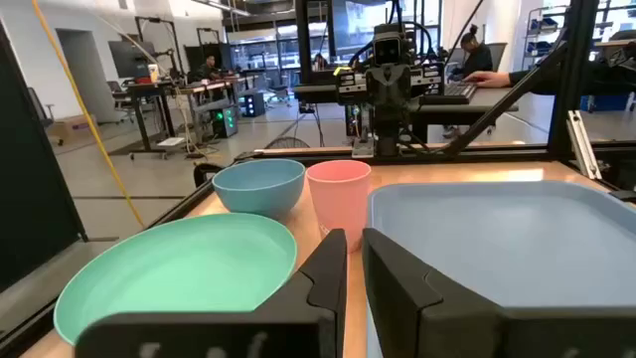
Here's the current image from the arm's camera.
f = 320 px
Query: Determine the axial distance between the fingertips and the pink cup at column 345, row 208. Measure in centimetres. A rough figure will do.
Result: Something like 27 centimetres.
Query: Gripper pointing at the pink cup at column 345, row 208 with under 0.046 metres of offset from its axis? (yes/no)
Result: no
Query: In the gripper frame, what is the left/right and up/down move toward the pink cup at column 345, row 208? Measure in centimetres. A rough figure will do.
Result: Move 2 centimetres right and 11 centimetres down.
